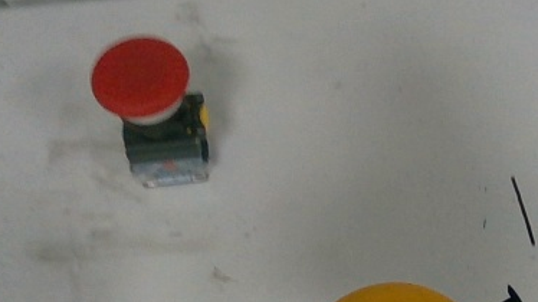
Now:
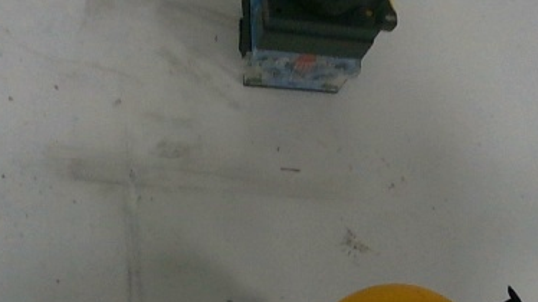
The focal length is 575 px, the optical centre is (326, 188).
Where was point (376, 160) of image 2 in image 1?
[235, 219]
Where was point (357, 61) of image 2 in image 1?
[202, 158]
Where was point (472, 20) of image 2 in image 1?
[309, 110]
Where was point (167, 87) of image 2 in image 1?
[96, 196]
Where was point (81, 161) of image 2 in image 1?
[45, 249]
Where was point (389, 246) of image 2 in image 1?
[244, 275]
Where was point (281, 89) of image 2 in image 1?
[169, 184]
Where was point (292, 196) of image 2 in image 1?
[177, 251]
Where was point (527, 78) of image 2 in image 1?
[354, 142]
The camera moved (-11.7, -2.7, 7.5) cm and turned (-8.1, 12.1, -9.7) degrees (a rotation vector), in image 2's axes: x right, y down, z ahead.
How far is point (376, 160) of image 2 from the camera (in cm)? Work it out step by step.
Match in image 1: (235, 219)
Lens distortion: small
Corrected for the turn = (235, 219) rotated by (8.1, -12.1, 9.7) degrees = (107, 109)
Parallax in x = 107 − 376 = -269 px
Pixels from centre = 107 − 326 = -219 px
Depth = (focal length × move right − pixels from centre × move ahead) ÷ parallax = (575 × (-11.7) − (-219) × 7.5) ÷ (-269) = (-6727.5 − (-1642.5)) ÷ (-269) = -5085 ÷ (-269) = 18.9 cm
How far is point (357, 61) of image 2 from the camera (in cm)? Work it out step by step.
Match in image 1: (202, 158)
Lens distortion: small
Corrected for the turn = (202, 158) rotated by (8.1, -12.1, 9.7) degrees = (78, 37)
Parallax in x = 78 − 357 = -279 px
Pixels from centre = 78 − 326 = -248 px
Depth = (focal length × move right − pixels from centre × move ahead) ÷ parallax = (575 × (-11.7) − (-248) × 7.5) ÷ (-279) = (-6727.5 − (-1860)) ÷ (-279) = -4867.5 ÷ (-279) = 17.4 cm
